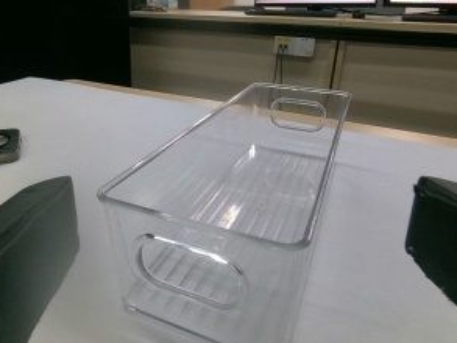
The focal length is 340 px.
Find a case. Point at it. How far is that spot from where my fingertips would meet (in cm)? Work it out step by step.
Where the fingertips would meet: at (237, 184), depth ~ 11.2 cm
Case: at (214, 206), depth ~ 28.2 cm
Ahead = object depth - fingertip depth = 28.2 - 11.2 = 17.0 cm
Right of the fingertips ~ -0.5 cm
Down from the fingertips ~ 2.8 cm
Straight-line distance = sqrt(ahead**2 + right**2 + down**2) = sqrt(17.0**2 + (-0.5)**2 + 2.8**2) = 17.2 cm
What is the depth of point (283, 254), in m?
0.130
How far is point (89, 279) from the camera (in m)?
0.208
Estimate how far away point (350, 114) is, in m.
1.506
